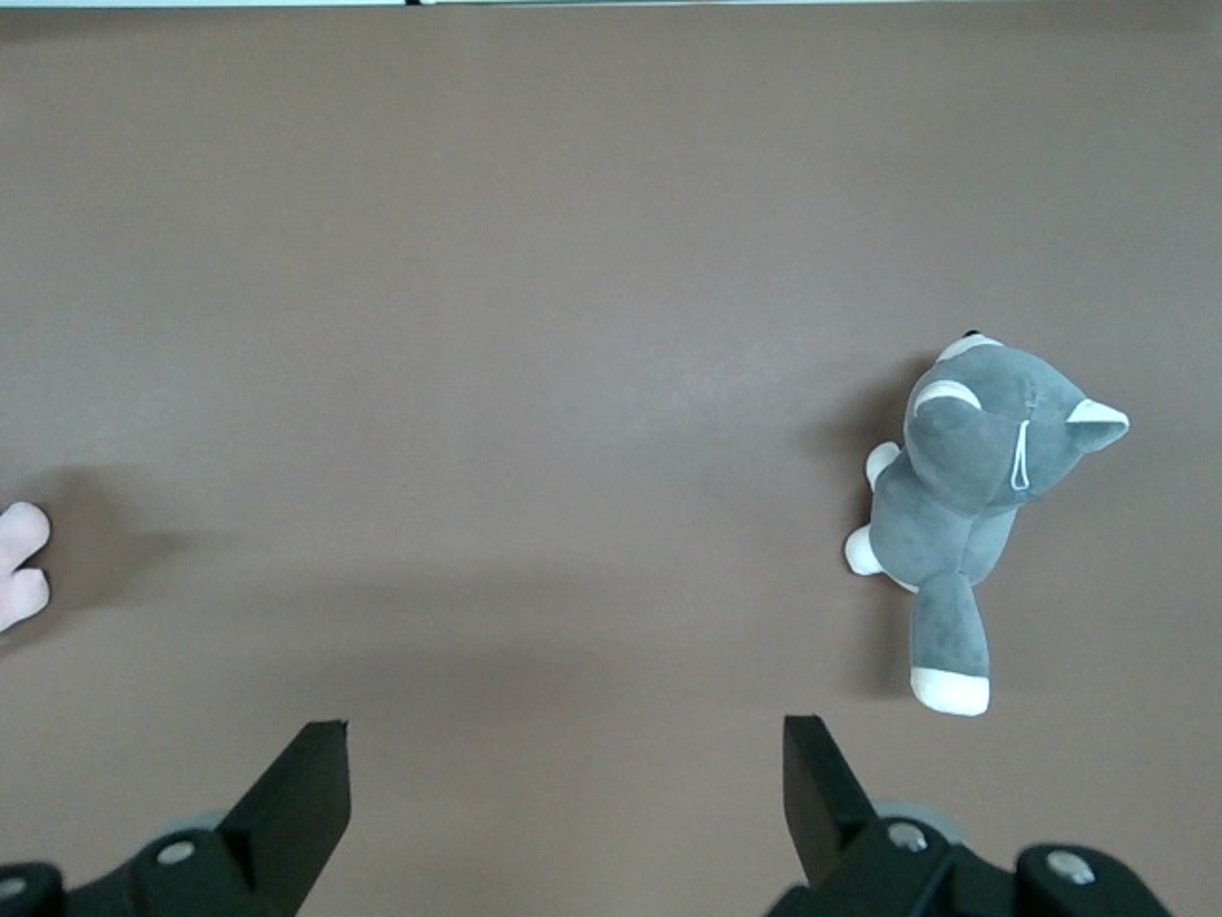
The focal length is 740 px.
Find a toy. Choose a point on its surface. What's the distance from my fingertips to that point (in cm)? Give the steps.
Where the fingertips would meet: pixel (567, 730), depth: about 16.4 cm
Toy: pixel (23, 524), depth: about 59.1 cm
Forward = object depth - fingertip depth = 59.1 - 16.4 = 42.7 cm
Right of the fingertips: about -46.7 cm
Down from the fingertips: about -0.9 cm
Total distance = sqrt(forward^2 + right^2 + down^2) = sqrt(42.7^2 + (-46.7)^2 + (-0.9)^2) = 63.3 cm
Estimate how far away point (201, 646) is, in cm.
62.1
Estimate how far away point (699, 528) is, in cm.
62.6
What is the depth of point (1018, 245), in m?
0.627
